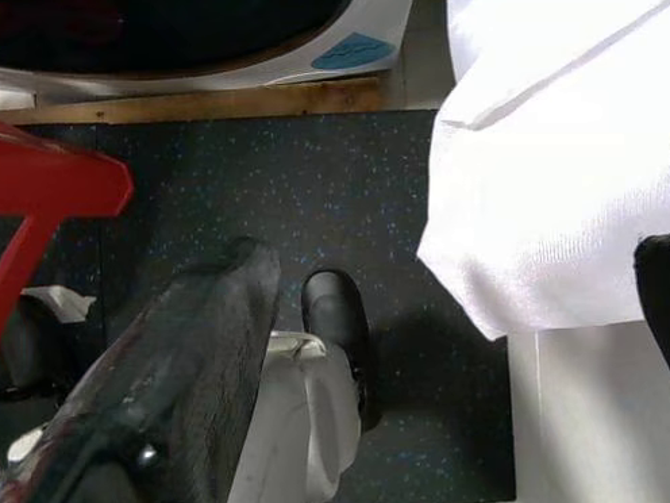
(1) So how far away from us is the dark floor mat at (341, 185) in this picture?
Solution: 638 millimeters
(2) i need the depth for the surface at (311, 423)
Solution: 267 millimeters
(3) Which of the surface at (518, 488) and the surface at (550, 373) is at the front, depth-wise?
Solution: the surface at (550, 373)
(4) i need the depth for the surface at (207, 108)
Solution: 691 millimeters
(5) Which sits in front relative to the camera, the surface at (228, 417) or the surface at (527, 381)?
Solution: the surface at (228, 417)
(6) So how far away from us is the surface at (387, 23) in this picture?
Solution: 525 millimeters
